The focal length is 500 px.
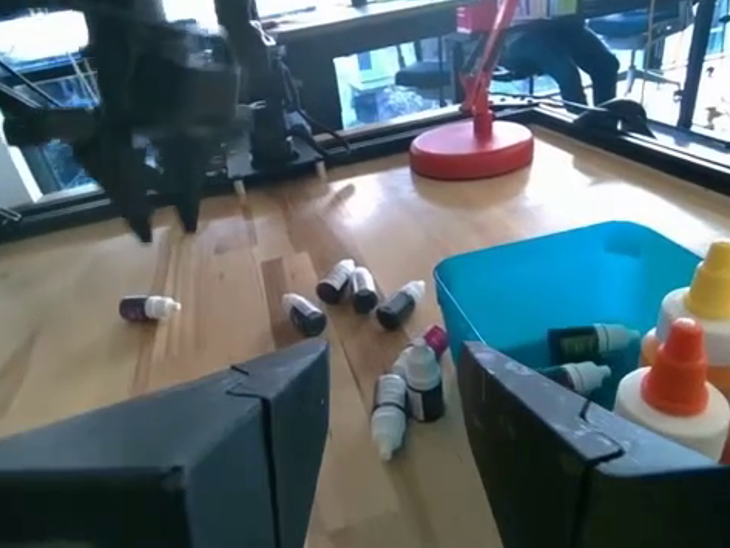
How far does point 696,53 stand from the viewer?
9.210ft

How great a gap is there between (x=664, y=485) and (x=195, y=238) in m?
0.53

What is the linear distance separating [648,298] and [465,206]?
23.9cm

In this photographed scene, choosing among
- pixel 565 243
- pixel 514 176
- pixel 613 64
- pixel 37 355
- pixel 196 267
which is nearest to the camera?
pixel 565 243

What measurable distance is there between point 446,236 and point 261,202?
0.811 feet

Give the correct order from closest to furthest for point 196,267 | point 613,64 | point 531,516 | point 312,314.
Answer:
1. point 531,516
2. point 312,314
3. point 196,267
4. point 613,64

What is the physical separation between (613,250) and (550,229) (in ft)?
0.47

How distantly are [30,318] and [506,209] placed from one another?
0.44 m

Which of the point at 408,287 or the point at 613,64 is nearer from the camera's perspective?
the point at 408,287

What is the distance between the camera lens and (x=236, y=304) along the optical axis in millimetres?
401

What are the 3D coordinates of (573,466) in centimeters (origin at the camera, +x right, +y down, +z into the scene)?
(2.6, 2.4, 6.2)

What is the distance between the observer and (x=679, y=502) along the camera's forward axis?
1.77 inches

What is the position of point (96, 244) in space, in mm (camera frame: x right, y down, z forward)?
(-304, -33, 555)

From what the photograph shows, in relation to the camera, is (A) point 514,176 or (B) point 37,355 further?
(A) point 514,176

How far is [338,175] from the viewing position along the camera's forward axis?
63.6cm

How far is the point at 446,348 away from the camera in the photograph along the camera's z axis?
0.32m

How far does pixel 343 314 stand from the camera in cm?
36.7

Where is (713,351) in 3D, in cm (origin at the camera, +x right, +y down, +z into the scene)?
(10.5, 2.3, 15.2)

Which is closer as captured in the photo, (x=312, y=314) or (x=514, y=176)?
(x=312, y=314)

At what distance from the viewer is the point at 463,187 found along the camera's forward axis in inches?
21.32

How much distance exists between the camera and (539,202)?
0.48 m

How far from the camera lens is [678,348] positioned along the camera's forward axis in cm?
12.5

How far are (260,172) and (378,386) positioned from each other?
0.43 m
